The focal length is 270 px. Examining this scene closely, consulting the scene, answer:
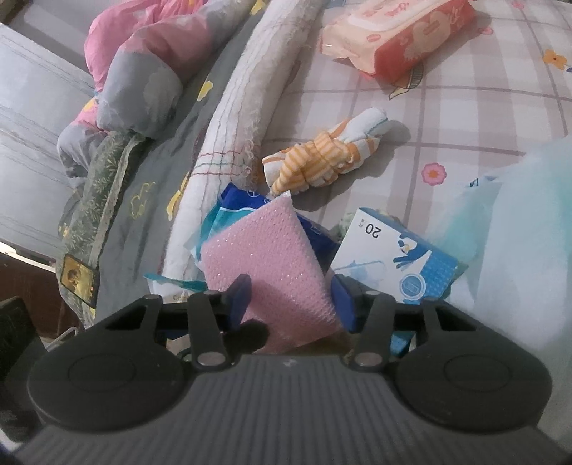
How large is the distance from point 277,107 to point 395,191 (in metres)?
0.200

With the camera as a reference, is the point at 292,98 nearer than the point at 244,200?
No

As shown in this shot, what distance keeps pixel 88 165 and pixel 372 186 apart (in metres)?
0.897

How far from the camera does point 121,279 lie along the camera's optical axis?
38.3cm

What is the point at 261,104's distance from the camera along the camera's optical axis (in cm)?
28.6

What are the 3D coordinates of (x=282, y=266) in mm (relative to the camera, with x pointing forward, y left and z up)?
(133, 4, -24)

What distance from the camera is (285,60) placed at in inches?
12.06

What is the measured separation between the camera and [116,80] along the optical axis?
38.6cm

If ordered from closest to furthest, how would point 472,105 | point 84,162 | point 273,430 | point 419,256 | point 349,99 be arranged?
point 273,430, point 419,256, point 472,105, point 349,99, point 84,162

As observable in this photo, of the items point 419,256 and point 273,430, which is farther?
point 419,256

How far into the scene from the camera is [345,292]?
0.338 ft

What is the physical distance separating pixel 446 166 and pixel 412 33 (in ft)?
0.488

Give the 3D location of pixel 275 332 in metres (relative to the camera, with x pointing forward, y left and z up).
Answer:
(0.132, 0.009, -0.061)

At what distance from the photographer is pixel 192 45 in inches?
16.68

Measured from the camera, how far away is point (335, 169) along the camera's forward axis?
24.0cm

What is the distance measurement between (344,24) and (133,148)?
488mm

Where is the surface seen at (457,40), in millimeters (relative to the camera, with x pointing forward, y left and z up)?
(221, -204, 219)

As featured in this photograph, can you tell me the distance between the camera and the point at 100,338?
0.052m

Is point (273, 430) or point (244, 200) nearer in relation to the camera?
point (273, 430)

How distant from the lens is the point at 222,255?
0.147 metres

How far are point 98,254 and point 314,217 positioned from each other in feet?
1.581

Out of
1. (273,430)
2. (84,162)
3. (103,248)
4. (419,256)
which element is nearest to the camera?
(273,430)

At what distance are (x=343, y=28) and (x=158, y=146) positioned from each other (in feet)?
1.361
